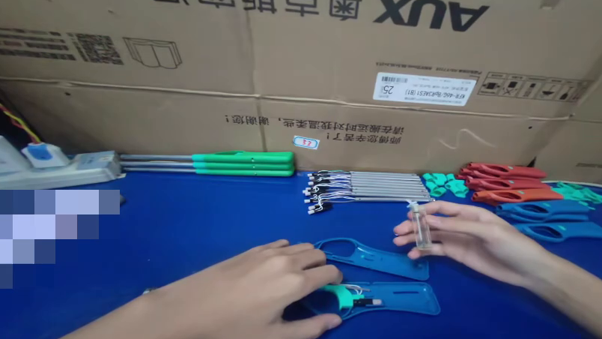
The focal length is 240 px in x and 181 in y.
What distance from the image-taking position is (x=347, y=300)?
0.21 meters

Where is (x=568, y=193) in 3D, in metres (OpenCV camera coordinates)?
(0.510, 0.062, 0.364)

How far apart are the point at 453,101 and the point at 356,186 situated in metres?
0.23

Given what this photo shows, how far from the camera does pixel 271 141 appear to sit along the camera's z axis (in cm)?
43.2

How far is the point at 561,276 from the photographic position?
15.5 centimetres

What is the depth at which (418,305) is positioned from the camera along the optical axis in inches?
8.22

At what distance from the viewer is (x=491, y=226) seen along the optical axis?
175 mm

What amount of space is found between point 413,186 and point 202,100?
0.38m

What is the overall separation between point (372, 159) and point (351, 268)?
0.25 metres

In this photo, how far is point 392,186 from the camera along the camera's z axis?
1.295ft

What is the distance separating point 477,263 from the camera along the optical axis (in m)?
0.20

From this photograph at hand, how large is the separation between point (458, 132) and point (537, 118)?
12.4cm

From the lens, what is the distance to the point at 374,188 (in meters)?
0.39

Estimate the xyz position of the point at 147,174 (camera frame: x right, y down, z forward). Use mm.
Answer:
(-239, 12, 453)

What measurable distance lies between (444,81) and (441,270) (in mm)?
327

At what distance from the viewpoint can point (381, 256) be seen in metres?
0.27

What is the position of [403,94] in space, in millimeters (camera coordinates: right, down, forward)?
(153, -147, 331)

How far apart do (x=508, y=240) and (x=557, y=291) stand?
6.9 centimetres
